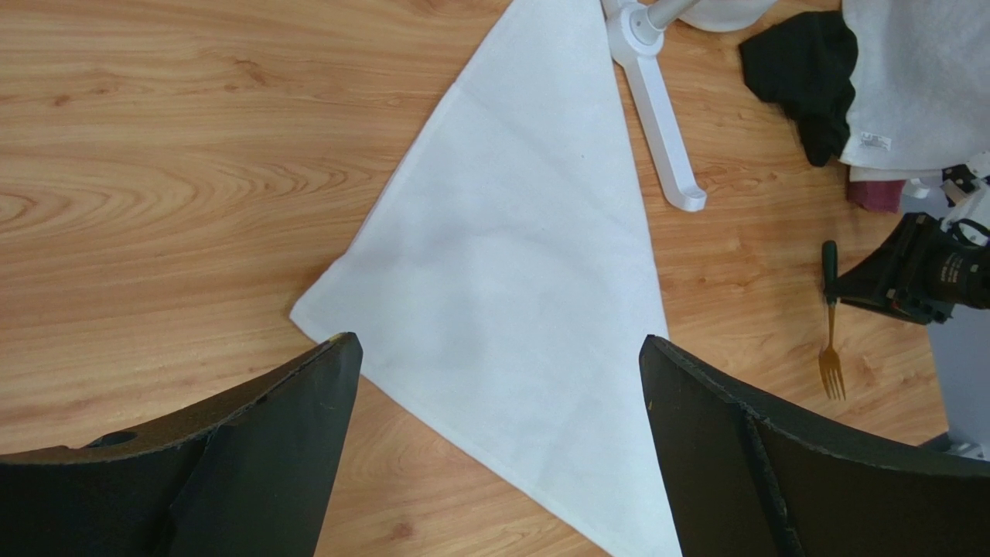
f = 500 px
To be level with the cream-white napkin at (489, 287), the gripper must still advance 19cm.
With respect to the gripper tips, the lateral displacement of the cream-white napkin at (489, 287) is 1cm to the left.
